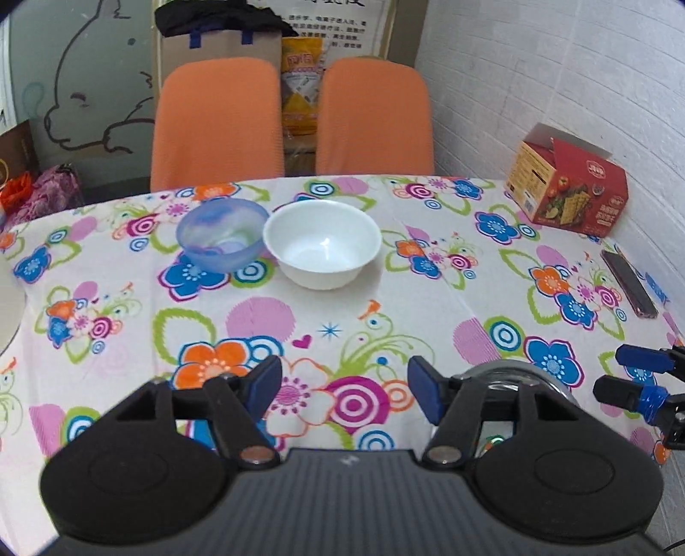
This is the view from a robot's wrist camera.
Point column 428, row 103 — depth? About 864 millimeters
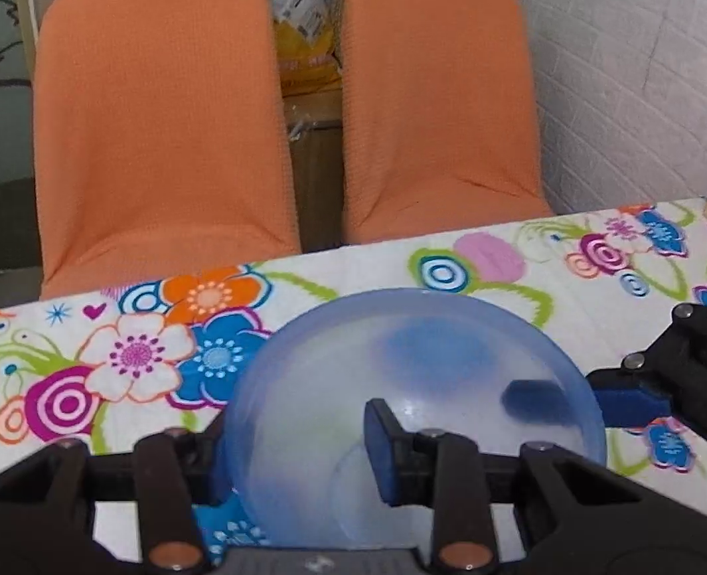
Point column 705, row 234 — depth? About 434 millimeters
